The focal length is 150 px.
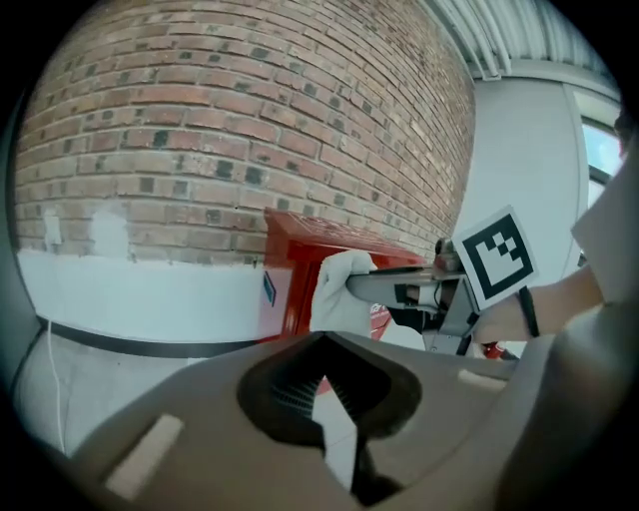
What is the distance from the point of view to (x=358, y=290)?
178 mm

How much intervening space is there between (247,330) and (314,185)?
53.0 cm

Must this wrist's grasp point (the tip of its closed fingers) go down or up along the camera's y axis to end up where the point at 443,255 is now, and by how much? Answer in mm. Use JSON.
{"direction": "up", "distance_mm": 56}

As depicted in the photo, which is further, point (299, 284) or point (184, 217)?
point (184, 217)

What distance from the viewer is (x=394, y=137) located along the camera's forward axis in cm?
48.2

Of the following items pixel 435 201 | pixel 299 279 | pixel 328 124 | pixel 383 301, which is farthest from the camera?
pixel 435 201

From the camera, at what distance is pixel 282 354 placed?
6.9 cm

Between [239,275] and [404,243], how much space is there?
81.1 cm

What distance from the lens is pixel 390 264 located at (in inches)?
10.11

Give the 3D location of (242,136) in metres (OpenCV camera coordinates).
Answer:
(-0.195, -0.299, 0.289)

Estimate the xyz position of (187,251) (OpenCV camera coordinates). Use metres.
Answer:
(-0.363, -0.016, 0.331)

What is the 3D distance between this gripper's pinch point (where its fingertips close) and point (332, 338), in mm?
14

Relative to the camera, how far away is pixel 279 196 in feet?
1.304

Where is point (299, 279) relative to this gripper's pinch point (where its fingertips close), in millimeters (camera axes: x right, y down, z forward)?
(-36, -24, 82)

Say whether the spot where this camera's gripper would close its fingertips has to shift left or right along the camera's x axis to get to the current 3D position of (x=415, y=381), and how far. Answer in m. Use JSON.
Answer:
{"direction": "right", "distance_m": 0.024}

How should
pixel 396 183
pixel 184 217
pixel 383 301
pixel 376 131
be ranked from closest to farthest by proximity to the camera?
pixel 383 301 < pixel 184 217 < pixel 376 131 < pixel 396 183

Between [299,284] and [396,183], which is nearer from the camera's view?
[299,284]

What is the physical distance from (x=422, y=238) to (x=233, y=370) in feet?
3.568

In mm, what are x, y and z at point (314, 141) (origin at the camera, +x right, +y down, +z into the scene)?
(-21, -335, 373)

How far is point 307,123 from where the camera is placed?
341mm

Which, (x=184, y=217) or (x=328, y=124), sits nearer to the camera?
(x=184, y=217)

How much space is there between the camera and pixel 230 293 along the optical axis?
16.47 inches

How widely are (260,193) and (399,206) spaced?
603mm

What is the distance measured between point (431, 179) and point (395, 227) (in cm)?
40.4

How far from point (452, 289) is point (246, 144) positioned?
1.557 feet

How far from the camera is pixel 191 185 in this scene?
0.280 meters

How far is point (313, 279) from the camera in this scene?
0.197 meters
